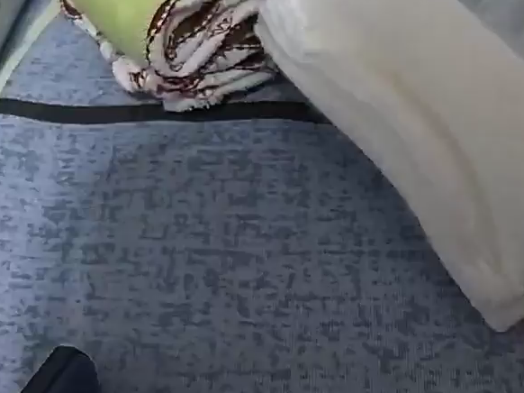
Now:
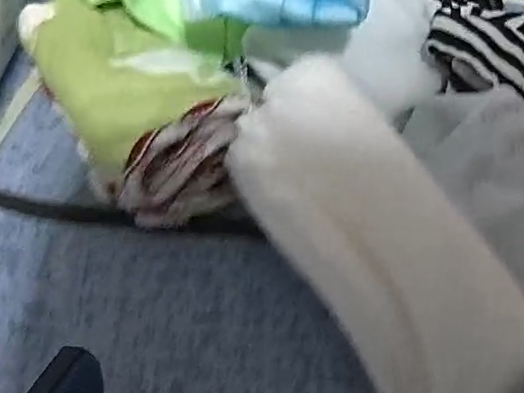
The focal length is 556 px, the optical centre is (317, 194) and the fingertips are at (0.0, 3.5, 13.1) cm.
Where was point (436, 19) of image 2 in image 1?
out of view
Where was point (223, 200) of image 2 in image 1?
[256, 77]
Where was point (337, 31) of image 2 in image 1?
out of view
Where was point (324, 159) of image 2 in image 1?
[359, 5]
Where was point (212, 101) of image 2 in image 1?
out of view
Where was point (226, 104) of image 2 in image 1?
out of view
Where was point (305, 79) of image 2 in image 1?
out of view
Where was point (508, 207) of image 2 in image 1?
out of view
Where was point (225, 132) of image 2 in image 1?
[253, 2]
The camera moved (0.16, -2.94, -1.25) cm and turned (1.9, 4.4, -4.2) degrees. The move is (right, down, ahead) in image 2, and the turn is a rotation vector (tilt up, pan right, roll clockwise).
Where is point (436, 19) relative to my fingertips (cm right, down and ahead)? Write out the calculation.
Same point in image 1: out of view, so can't triangulate
Depth by eye ≈ 18.3 cm
Right of the camera ≈ 4.1 cm
Down from the camera ≈ -6.1 cm
Offset = (right, down, depth) - fingertips = (4.1, -6.1, 18.3) - (0.0, 3.5, 13.1) = (4.1, -9.6, 5.2) cm
If I closed now, would that point be between the fingertips? no
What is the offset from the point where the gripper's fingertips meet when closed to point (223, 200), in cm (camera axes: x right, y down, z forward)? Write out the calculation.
Same point in image 1: (256, 77)
Lens distortion: small
With the camera's turn undone = (256, 77) rotated by (-1.9, -4.4, 4.2) degrees = (221, 89)
Parallax in y = 89 - 200 = -111 px
Pixels from centre = 89 - 194 = -105 px
Depth = (focal length · move down - pixels from centre · move ahead) / parallax = (556 · (-2.94) - (-105) · (-1.25)) / (-111) = (-1634.64 - 131.25) / (-111) = -1765.89 / (-111) = 15.9 cm
Right of the camera = (x - centre x) · depth / focal length = (223 - 317) · 15.9 / 556 = -2.7 cm
Down from the camera = (y - centre y) · depth / focal length = (200 - 194) · 15.9 / 556 = 0.2 cm
Offset = (right, down, depth) - fingertips = (-2.7, 0.2, 15.9) - (0.0, 3.5, 13.1) = (-2.7, -3.3, 2.8) cm
If I closed now, would that point be between the fingertips? no
